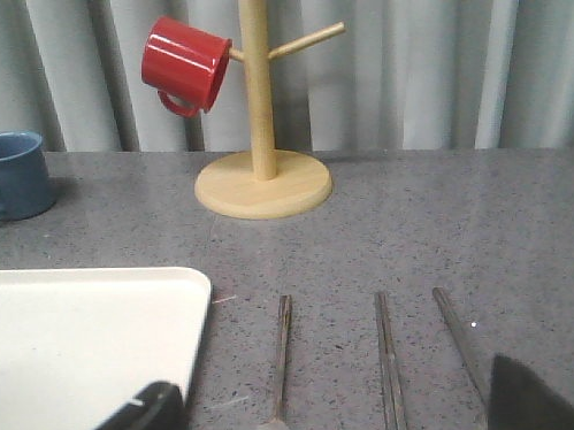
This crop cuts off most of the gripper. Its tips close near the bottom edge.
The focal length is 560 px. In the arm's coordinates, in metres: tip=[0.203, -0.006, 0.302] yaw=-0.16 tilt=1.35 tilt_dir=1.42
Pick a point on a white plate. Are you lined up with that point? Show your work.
White plate: at (62, 344)
Going straight down, the gripper lands: below the image
Offset right in the image ≈ -0.210 m
Offset up in the image ≈ 0.236 m
Image right, in the arm's axes = (cos(yaw), sin(yaw)) = (cos(-0.16), sin(-0.16)) = (0.987, -0.159)
Image up, in the arm's axes = (-sin(yaw), cos(yaw)) = (0.159, 0.987)
Move = offset right × image right + offset up × image up = -0.210 × (0.987, -0.159) + 0.236 × (0.159, 0.987) = (-0.170, 0.266) m
Target = tip + move = (0.203, -0.006) + (-0.170, 0.266) = (0.033, 0.260) m
Distance to move = √((-0.170)² + 0.266²) = 0.316 m
Lined up (within 0.02 m)? 0.316 ≥ 0.02, so no
